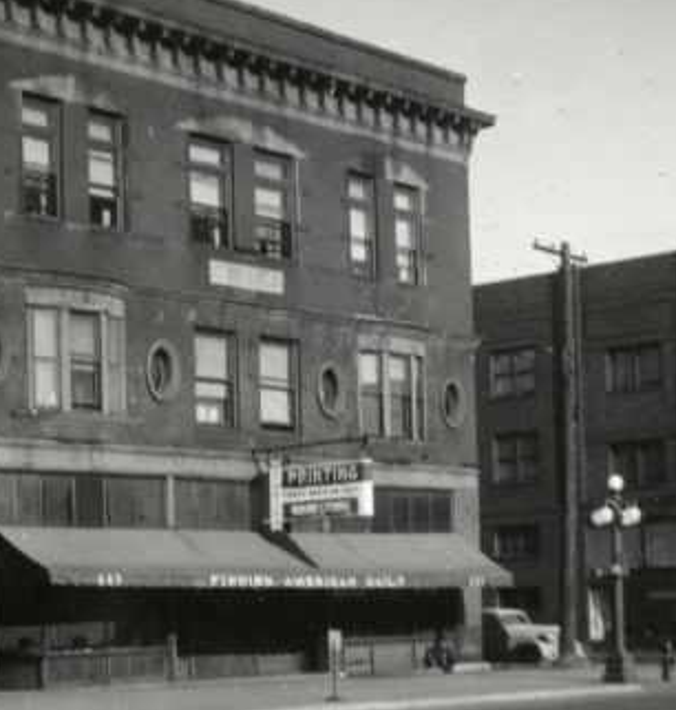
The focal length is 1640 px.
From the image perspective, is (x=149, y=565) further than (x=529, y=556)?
No

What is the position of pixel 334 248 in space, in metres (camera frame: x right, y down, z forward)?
(-0.08, -2.26, 35.34)

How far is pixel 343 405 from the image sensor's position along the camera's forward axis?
35147 millimetres

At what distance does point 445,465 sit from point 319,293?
5.41m

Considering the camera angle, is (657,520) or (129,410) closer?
(129,410)

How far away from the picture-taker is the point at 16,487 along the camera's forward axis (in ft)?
93.9

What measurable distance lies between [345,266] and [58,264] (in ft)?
25.8

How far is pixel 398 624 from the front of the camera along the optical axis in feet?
119

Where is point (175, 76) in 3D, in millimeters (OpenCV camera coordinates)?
(-3158, -5395, 32183)

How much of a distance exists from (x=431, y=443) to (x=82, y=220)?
10740 mm

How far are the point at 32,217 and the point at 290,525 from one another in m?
8.10

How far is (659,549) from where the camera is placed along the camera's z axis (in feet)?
185

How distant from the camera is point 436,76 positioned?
126 feet

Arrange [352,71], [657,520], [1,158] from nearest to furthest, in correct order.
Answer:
1. [1,158]
2. [352,71]
3. [657,520]

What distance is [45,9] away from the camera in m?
29.7

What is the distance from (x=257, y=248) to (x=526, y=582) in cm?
2830

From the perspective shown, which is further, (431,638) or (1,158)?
(431,638)

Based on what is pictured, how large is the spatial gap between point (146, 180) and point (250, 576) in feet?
25.6

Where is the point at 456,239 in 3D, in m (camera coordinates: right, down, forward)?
(2.73, -2.65, 38.40)

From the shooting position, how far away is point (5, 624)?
28.4 metres

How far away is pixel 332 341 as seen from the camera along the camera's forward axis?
115ft

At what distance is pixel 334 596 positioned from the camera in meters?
34.8

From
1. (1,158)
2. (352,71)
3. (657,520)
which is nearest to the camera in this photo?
(1,158)
